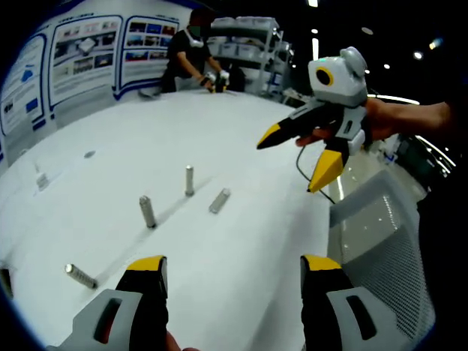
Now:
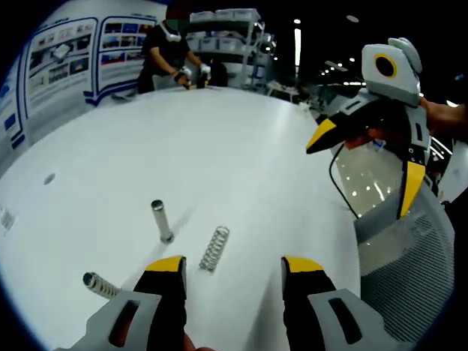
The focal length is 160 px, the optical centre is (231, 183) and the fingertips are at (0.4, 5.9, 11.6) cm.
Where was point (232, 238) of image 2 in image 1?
[232, 198]
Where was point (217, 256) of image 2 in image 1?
[220, 206]
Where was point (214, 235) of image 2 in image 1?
[220, 193]
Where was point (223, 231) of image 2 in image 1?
[226, 192]
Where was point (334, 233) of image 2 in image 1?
[309, 212]
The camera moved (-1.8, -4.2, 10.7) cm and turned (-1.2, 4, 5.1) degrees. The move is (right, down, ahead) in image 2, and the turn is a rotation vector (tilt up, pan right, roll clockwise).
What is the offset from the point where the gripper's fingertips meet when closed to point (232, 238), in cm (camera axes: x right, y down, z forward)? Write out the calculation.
Same point in image 1: (232, 198)
Lens distortion: small
Without the rotation = (232, 198) rotated by (1.2, -4, -5.1) degrees = (222, 195)
Parallax in y = 195 − 238 = -43 px
Pixels from centre = 195 − 183 = 12 px
Depth = (focal length × move down − pixels from centre × move ahead) / parallax = (160 × (-4.2) − 12 × 10.7) / (-43) = (-672 − 128.4) / (-43) = -800.4 / (-43) = 18.6 cm
Right of the camera ≈ 0.2 cm
Down from the camera ≈ 6.6 cm
Offset = (right, down, depth) − fingertips = (0.2, 6.6, 18.6) − (0.4, 5.9, 11.6) = (-0.2, 0.7, 7.0) cm
Would the fingertips close on that exact spot? no
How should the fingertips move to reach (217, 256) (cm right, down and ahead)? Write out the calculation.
Same point in image 1: (220, 206)
Lens distortion: too large to triangulate
Depth ≈ 15.5 cm
Right of the camera ≈ -1.4 cm
Down from the camera ≈ 7.6 cm
Offset = (right, down, depth) − fingertips = (-1.4, 7.6, 15.5) − (0.4, 5.9, 11.6) = (-1.8, 1.7, 3.9) cm
Would the fingertips close on that exact spot? no
